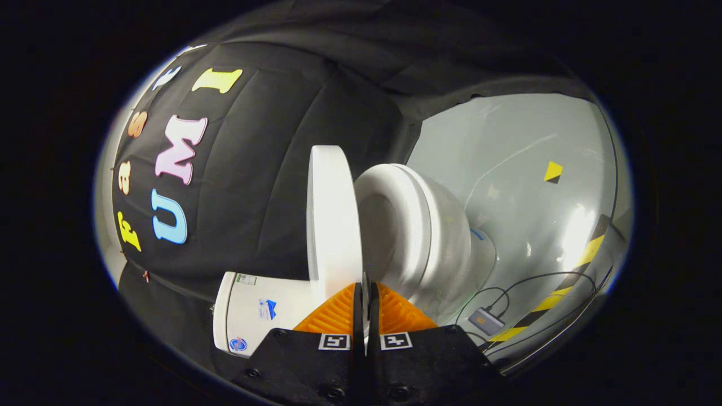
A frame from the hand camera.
Next, the distance between the spot at pixel column 430, row 211 and the pale floor at column 519, row 169.
about 40 centimetres
Compute the norm of the vector from the bowl at column 445, row 248 to the black cloth wall at column 254, row 169.
about 77 centimetres
Between the tank at column 256, row 310 and the black cloth wall at column 254, row 169, which is further from where the shot was taken?
the black cloth wall
Tell me how far into the scene the pale floor at column 519, row 169 sits, measured from the camera.
about 35 centimetres
